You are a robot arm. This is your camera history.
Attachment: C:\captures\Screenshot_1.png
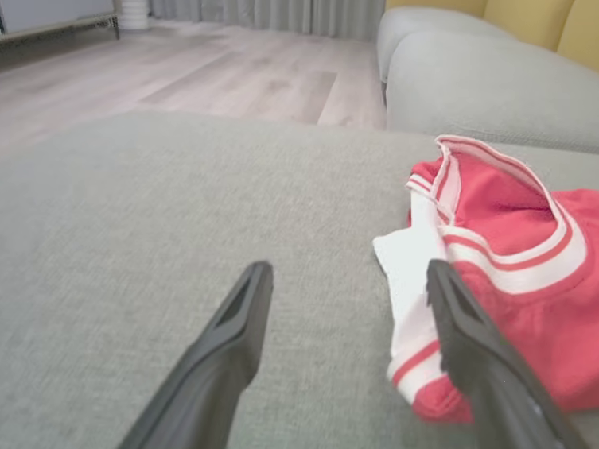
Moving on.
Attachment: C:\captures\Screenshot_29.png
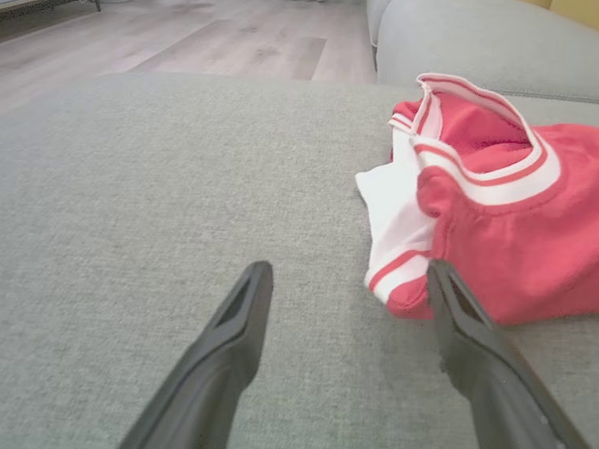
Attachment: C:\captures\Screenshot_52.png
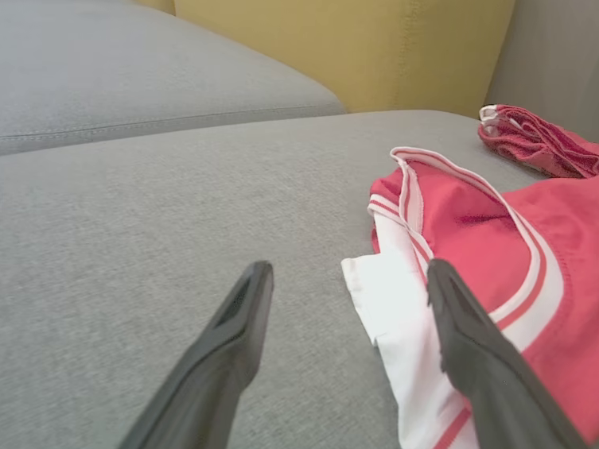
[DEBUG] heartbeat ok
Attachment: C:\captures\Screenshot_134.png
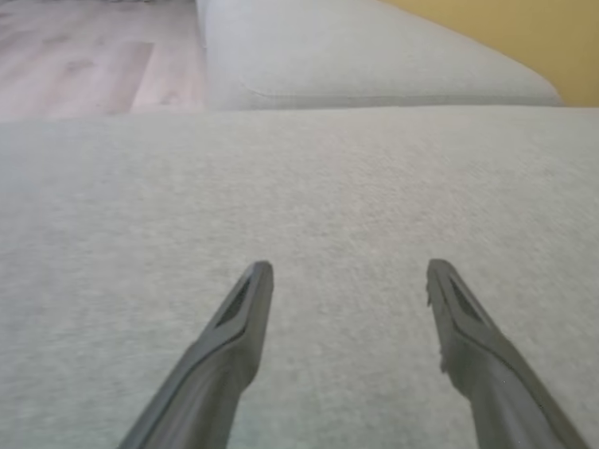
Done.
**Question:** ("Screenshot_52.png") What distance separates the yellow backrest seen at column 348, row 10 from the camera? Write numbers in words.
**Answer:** seven hundred sixteen millimetres

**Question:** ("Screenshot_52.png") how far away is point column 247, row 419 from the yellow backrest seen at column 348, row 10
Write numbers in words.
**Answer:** seven hundred forty-four millimetres

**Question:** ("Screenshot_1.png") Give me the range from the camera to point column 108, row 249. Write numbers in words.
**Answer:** two hundred forty-one millimetres

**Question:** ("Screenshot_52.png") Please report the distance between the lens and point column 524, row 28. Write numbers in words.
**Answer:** seven hundred thirty-six millimetres

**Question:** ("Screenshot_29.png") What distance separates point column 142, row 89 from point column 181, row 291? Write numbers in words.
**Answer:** two hundred ninety millimetres

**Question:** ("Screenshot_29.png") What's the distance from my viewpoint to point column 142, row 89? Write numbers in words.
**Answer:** four hundred three millimetres

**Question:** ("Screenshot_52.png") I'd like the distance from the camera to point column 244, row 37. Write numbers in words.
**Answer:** one thousand fifty-four millimetres

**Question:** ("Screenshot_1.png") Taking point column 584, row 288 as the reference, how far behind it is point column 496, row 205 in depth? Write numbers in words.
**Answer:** eighty-two millimetres

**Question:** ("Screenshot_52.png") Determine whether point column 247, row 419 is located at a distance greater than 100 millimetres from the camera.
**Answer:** yes

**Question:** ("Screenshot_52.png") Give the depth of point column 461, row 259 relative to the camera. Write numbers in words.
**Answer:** one hundred ninety-seven millimetres

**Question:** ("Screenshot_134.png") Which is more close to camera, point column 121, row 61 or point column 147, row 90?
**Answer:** point column 147, row 90

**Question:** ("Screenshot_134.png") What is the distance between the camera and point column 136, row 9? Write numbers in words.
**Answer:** two thousand eight hundred fifteen millimetres

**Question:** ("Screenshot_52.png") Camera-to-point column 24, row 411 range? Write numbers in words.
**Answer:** one hundred forty-two millimetres

